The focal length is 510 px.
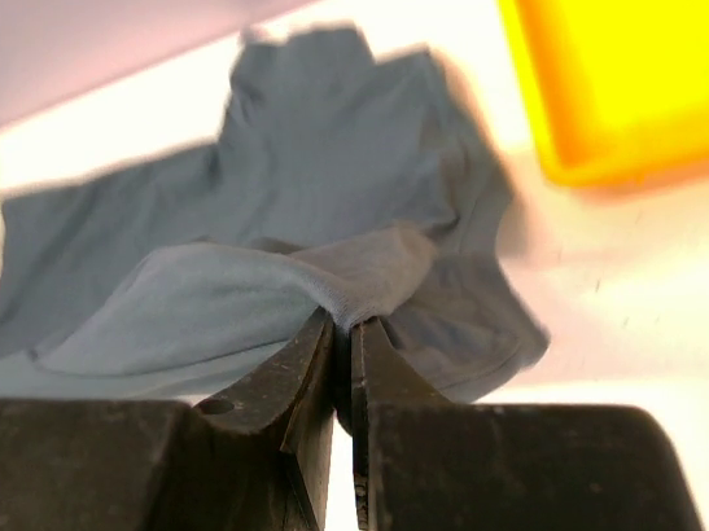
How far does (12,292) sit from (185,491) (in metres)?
0.720

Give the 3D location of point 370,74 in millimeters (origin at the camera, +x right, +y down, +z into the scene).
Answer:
(15, -182, 480)

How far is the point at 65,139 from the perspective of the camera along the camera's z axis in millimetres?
650

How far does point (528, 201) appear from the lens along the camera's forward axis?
407mm

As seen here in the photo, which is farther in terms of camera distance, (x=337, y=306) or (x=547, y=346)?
(x=547, y=346)

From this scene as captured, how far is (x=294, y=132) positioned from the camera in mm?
504

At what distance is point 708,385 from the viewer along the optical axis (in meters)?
0.339

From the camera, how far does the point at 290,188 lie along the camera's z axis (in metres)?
0.497

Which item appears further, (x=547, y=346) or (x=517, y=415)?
(x=547, y=346)

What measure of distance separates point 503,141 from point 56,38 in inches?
18.29

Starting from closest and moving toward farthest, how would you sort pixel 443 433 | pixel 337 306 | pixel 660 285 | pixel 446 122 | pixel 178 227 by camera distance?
pixel 443 433 < pixel 337 306 < pixel 660 285 < pixel 446 122 < pixel 178 227

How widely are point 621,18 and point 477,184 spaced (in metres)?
0.177

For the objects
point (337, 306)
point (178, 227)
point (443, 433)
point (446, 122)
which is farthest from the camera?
point (178, 227)

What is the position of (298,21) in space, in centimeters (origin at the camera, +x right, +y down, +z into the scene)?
(-5.9, -25.8, 52.9)

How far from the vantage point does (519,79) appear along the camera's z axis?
384mm

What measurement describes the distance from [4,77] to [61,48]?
3.80 inches

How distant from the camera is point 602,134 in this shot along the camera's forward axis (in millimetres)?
392

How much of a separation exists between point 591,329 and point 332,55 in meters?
0.348

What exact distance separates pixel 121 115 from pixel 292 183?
10.72 inches

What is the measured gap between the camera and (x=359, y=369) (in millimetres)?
95

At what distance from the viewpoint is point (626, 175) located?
13.92 inches

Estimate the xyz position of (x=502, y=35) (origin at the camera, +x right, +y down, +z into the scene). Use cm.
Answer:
(13.1, -20.4, 44.1)

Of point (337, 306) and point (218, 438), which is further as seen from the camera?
point (337, 306)
